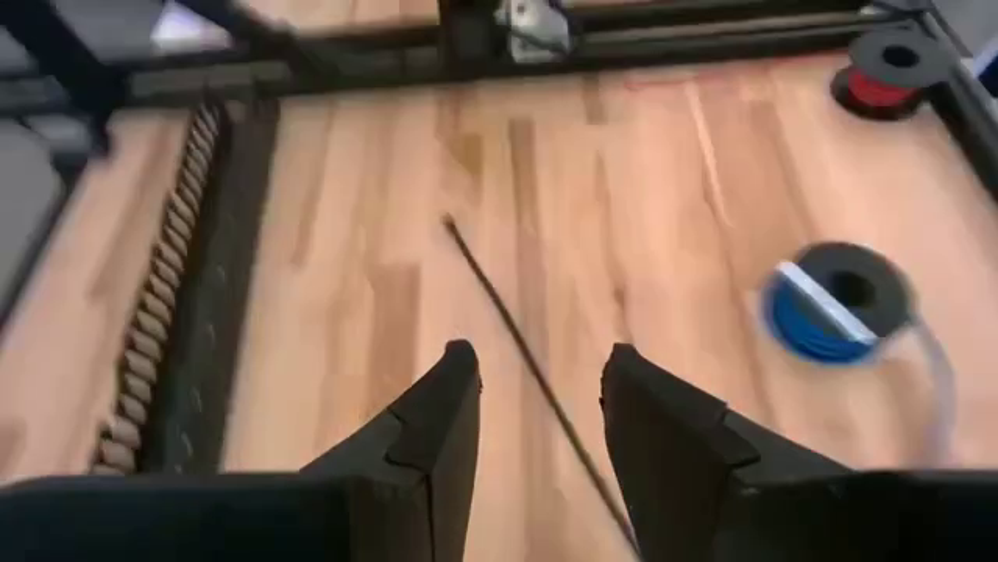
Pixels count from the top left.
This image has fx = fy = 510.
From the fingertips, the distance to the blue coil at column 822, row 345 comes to 264 millimeters.
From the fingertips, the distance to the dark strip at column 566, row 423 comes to 210 millimeters.
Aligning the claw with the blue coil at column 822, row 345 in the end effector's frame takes 184 millimeters right and 84 millimeters down.
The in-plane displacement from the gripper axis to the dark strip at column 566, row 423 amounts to 33 millimeters right and 132 millimeters down.
